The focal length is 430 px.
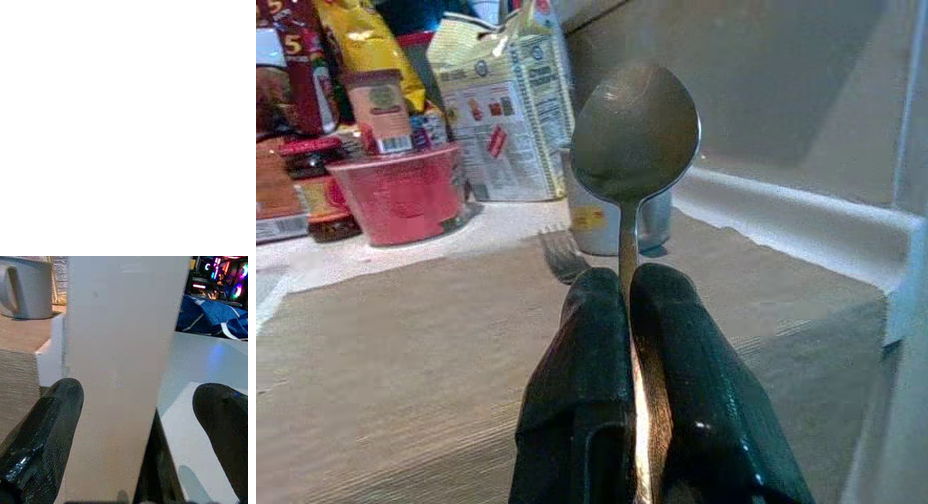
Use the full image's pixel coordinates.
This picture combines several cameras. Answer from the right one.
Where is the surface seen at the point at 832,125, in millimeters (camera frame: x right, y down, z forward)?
(143, -74, 248)

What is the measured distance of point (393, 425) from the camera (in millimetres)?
172

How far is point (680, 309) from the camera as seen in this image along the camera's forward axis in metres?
0.075

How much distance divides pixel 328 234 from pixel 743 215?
1.378 feet

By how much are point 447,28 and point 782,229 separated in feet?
1.433

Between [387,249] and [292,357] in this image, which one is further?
[387,249]

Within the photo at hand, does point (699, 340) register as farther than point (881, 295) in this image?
No

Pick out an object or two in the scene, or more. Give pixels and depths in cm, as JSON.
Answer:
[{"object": "fork", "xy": [562, 255], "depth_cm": 32.3}]

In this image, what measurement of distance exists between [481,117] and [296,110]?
0.647 ft

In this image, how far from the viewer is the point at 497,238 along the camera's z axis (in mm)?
392

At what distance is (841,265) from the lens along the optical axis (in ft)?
0.797

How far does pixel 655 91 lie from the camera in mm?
129

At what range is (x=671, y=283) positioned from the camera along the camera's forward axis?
0.281 feet

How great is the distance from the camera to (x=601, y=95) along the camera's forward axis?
0.131 metres

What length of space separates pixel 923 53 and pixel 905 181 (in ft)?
0.198

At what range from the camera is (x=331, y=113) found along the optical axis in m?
0.474

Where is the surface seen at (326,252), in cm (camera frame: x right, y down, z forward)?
(-26.6, 0.3, 42.3)

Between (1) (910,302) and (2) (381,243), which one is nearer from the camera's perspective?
(1) (910,302)
